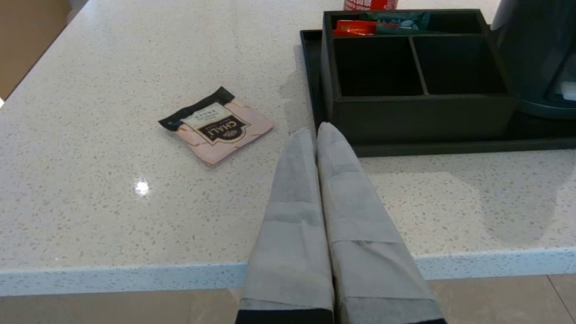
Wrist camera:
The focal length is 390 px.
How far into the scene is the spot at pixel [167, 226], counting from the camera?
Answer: Its depth is about 0.319 m.
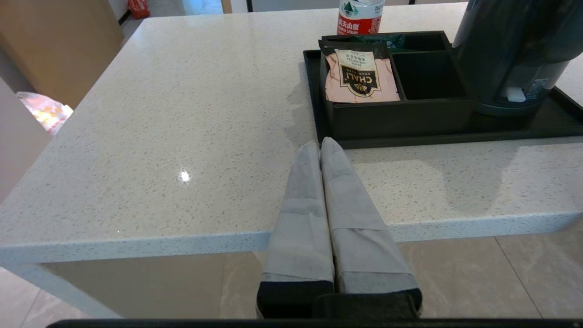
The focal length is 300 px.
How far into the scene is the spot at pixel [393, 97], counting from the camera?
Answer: Its depth is about 0.314 m.
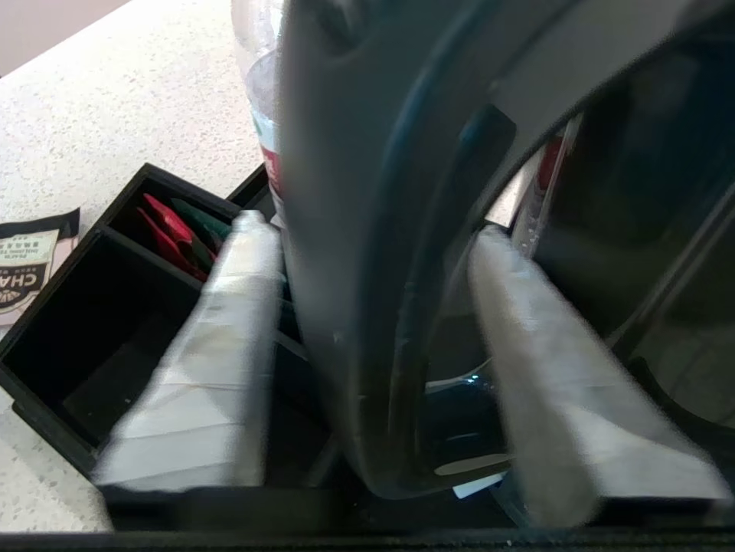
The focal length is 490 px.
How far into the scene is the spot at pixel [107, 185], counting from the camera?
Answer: Its depth is about 0.367 m.
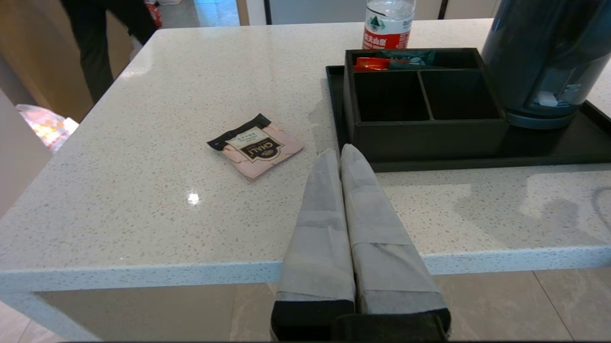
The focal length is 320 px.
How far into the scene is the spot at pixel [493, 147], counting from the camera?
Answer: Its depth is about 0.328 m.
